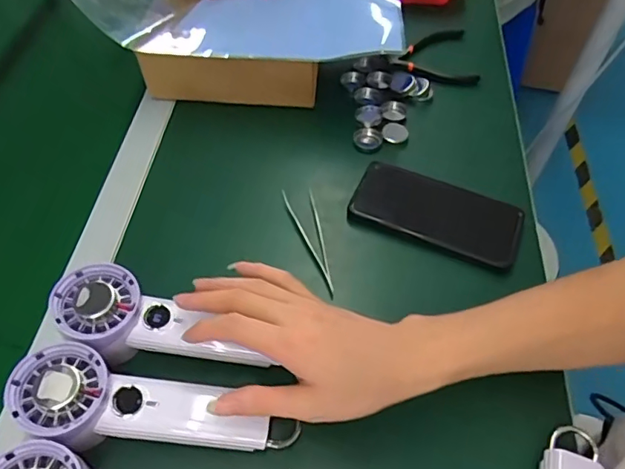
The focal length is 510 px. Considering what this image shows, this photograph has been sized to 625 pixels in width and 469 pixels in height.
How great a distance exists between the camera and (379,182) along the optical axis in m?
0.503

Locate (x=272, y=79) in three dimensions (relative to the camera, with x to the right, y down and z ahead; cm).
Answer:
(-4.4, -16.7, 54.7)

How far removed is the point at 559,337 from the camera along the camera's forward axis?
35.6 centimetres

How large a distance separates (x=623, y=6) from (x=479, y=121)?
36.8cm

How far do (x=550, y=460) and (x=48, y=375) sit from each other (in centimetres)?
34.7

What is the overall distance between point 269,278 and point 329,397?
3.91 inches

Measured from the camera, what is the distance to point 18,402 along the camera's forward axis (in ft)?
1.107

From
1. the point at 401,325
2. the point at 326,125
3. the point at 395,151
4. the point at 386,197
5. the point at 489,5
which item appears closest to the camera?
the point at 401,325

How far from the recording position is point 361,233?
49.4cm

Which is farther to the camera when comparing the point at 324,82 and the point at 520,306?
the point at 324,82

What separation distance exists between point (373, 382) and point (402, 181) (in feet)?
0.785

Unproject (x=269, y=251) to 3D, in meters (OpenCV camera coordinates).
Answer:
(-0.067, 0.027, 0.791)

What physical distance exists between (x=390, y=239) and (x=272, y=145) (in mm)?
264

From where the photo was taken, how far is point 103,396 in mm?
348

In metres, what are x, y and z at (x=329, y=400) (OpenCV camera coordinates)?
(0.011, 0.107, 0.326)

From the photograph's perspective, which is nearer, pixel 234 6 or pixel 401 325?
pixel 401 325

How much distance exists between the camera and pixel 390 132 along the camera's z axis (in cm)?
56.0

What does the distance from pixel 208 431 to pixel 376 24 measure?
1.802 ft

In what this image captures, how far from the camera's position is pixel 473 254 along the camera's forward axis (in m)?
0.462

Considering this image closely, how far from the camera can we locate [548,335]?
35.4 cm

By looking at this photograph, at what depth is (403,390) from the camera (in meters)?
0.331

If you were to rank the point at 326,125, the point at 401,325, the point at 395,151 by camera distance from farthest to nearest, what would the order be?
1. the point at 326,125
2. the point at 395,151
3. the point at 401,325

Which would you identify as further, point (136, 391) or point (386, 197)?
point (386, 197)
